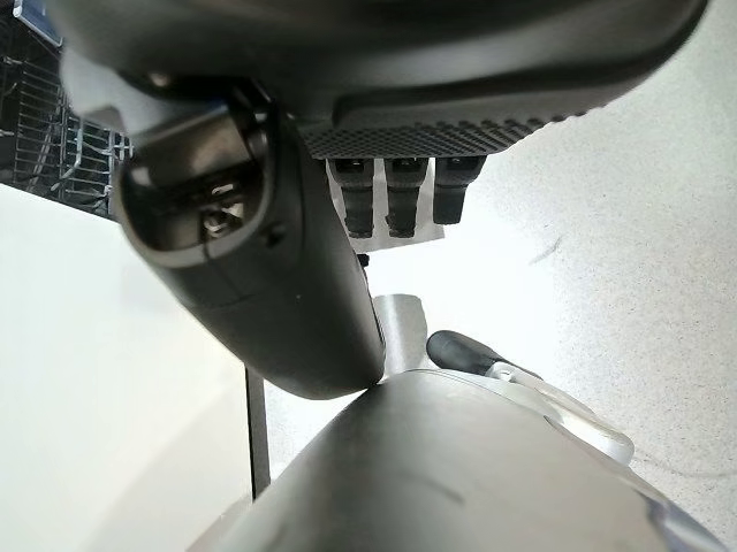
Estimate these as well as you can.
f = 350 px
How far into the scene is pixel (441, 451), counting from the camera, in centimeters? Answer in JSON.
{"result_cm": 6.1}
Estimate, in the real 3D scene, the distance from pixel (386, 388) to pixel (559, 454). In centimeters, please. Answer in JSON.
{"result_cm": 4.4}
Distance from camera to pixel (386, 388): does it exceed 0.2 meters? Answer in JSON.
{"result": false}
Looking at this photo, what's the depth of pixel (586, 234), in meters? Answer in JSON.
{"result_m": 0.617}
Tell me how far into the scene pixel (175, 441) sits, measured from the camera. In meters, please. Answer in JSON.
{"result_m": 0.464}
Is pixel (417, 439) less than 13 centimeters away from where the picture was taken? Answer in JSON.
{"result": true}
